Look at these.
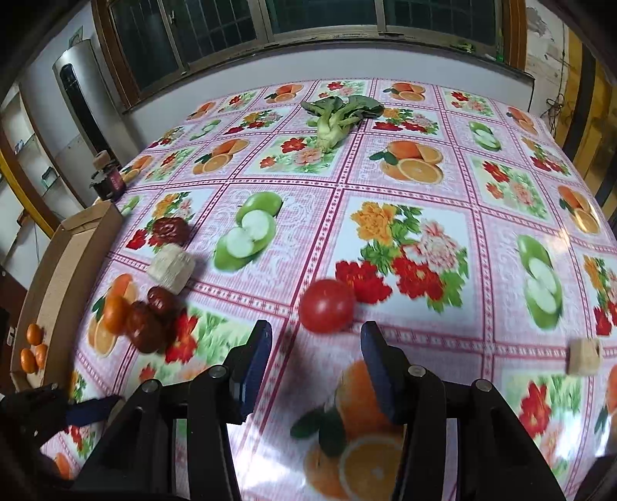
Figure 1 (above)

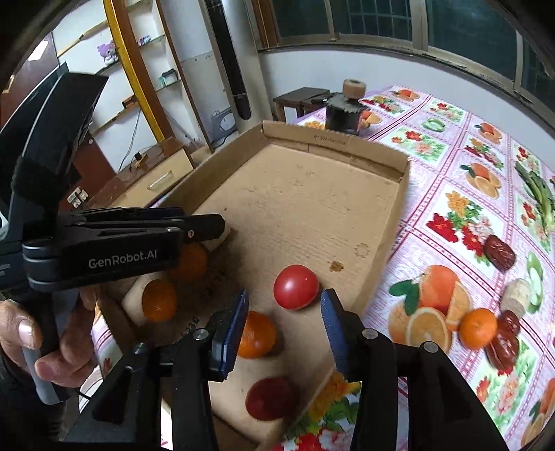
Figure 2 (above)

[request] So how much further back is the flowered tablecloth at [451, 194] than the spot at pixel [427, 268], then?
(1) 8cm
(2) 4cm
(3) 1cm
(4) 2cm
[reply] (2) 4cm
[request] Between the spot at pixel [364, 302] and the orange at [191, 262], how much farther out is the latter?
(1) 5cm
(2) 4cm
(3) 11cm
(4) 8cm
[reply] (2) 4cm
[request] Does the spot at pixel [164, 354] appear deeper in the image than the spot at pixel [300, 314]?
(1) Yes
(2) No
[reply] (2) No
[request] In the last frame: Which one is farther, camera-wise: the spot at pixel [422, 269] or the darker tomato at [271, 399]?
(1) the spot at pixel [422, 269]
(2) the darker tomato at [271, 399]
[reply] (1) the spot at pixel [422, 269]
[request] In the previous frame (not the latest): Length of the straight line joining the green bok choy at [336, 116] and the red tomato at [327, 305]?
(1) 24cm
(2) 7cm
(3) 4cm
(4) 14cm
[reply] (1) 24cm
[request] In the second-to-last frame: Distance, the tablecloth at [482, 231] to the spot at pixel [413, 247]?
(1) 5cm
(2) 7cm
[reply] (2) 7cm
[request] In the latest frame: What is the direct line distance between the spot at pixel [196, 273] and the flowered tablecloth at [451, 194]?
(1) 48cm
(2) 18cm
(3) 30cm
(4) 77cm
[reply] (3) 30cm
